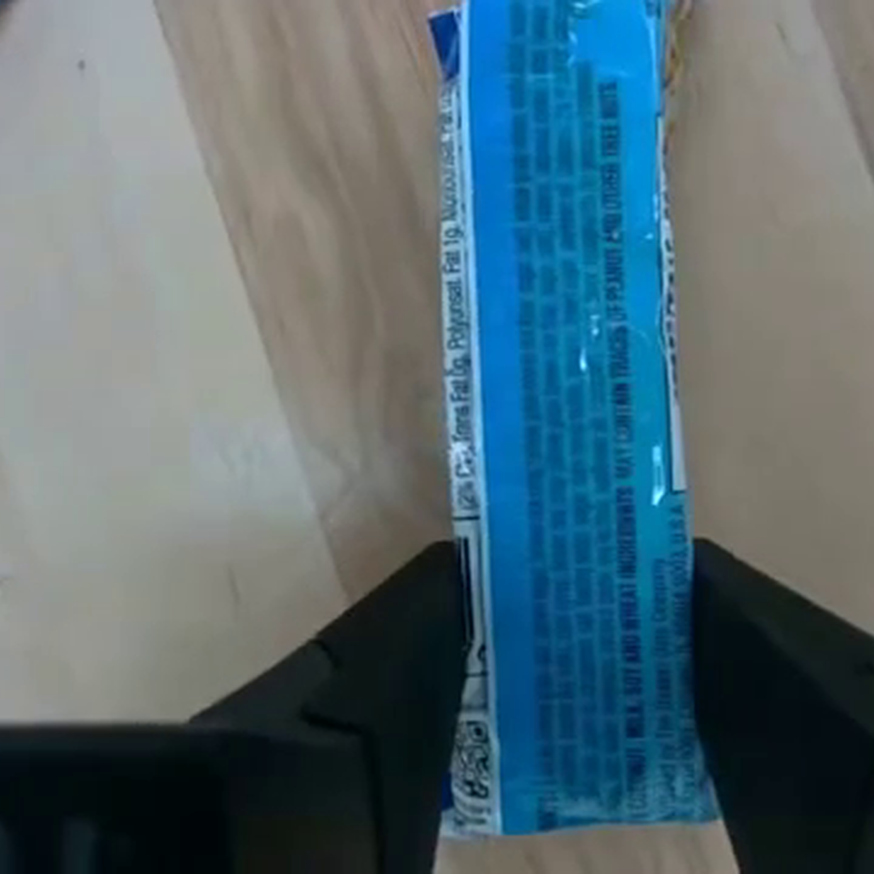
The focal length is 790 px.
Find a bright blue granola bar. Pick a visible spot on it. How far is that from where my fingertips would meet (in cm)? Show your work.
Where the fingertips would meet: pixel (578, 583), depth ≈ 11.0 cm
Bright blue granola bar: pixel (564, 365), depth ≈ 9.2 cm
Ahead = object depth − fingertip depth = 9.2 − 11.0 = -1.8 cm
Right of the fingertips ≈ -0.3 cm
Down from the fingertips ≈ -2.8 cm
Distance = √(ahead² + right² + down²) = √((-1.8)² + (-0.3)² + (-2.8)²) = 3.3 cm
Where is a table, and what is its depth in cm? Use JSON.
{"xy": [88, 438], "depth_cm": 11.3}
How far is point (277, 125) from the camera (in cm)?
11.2
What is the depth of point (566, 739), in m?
0.090
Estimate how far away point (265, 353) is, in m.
0.112
